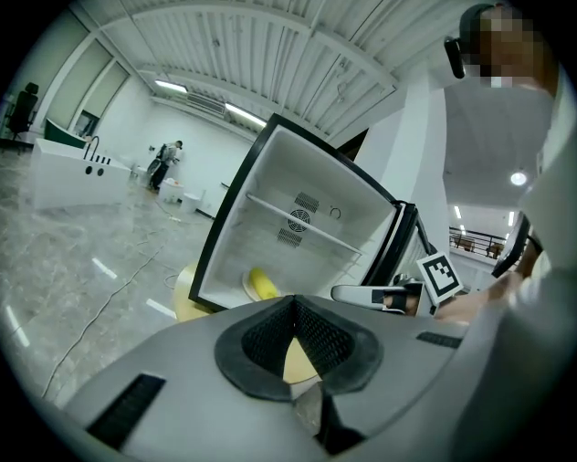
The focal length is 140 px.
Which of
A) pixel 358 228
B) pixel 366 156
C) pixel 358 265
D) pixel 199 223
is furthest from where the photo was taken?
pixel 199 223

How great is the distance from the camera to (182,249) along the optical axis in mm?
1572

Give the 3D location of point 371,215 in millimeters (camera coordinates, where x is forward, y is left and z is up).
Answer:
(402, -266, 51)

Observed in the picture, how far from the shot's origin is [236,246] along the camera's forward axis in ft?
1.560

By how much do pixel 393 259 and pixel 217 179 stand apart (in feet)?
13.382

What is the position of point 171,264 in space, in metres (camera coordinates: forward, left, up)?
(1.213, 1.265, -0.362)

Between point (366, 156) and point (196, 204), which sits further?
point (196, 204)

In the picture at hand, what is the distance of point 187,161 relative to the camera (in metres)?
3.087

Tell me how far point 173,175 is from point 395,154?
465.6 cm

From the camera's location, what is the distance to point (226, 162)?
3.405 m

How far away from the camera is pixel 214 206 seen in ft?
11.362

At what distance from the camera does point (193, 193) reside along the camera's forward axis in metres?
3.252

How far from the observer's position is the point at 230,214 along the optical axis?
261mm

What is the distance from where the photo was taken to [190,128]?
2.916 m

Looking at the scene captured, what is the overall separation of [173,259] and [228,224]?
1614 mm

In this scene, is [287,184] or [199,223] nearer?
[287,184]

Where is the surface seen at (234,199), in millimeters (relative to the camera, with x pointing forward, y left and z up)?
(256, 106, 62)

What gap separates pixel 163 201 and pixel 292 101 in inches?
138.60

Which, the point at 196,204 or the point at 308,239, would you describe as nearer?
the point at 308,239

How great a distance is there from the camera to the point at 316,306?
0.086m

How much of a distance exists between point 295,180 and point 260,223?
0.642 feet

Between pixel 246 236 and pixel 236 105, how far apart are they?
3400 millimetres

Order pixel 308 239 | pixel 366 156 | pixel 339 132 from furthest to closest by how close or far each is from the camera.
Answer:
pixel 339 132, pixel 366 156, pixel 308 239
